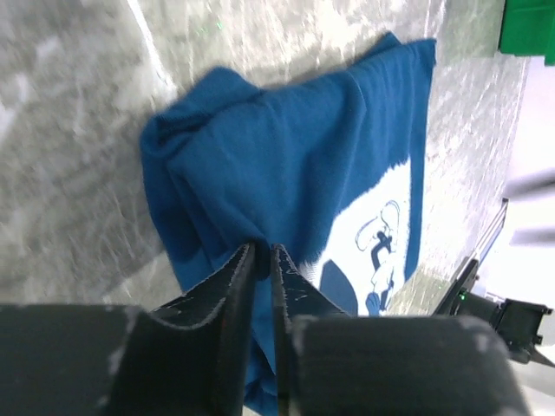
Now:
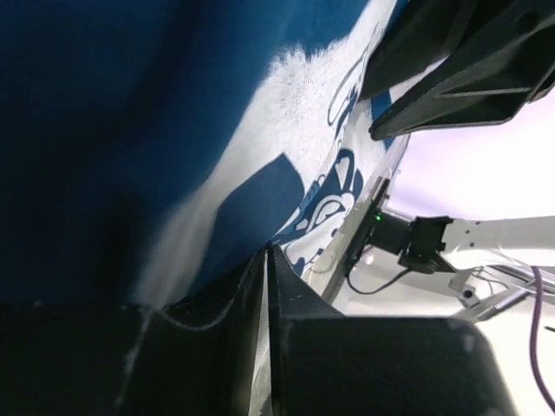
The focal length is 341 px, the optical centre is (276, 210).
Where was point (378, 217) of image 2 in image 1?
[463, 297]
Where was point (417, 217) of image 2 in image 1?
[508, 300]
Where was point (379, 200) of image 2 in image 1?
[465, 280]
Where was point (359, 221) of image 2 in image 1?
[438, 298]
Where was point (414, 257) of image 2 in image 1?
[503, 341]
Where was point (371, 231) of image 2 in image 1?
[454, 310]
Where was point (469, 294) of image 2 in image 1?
out of view
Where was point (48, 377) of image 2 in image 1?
on the gripper
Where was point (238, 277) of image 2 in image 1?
on the gripper
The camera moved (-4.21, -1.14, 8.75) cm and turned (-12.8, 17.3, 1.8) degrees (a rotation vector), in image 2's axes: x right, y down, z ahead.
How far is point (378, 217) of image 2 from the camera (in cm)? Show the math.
Match in image 1: (463, 297)
Lens distortion: small
With the camera's turn undone = (463, 297) rotated by (12.8, -17.3, -1.8) degrees = (343, 210)
Parallax in x = 343 - 378 = -35 px
Pixels from centre = 343 - 276 = 67 px
Depth = (focal length * move right - pixels from centre * move ahead) / parallax = (341 * (-4.21) - 67 * 8.75) / (-35) = (-1435.61 - 586.25) / (-35) = -2021.86 / (-35) = 57.8 cm
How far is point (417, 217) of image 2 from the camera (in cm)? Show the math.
Match in image 1: (508, 300)
Lens distortion: small
With the camera's turn undone = (508, 300) rotated by (12.8, -17.3, -1.8) degrees = (377, 210)
Parallax in x = 377 - 417 = -40 px
Pixels from centre = 377 - 276 = 101 px
Depth = (focal length * move right - pixels from centre * move ahead) / parallax = (341 * (-4.21) - 101 * 8.75) / (-40) = (-1435.61 - 883.75) / (-40) = -2319.36 / (-40) = 58.0 cm
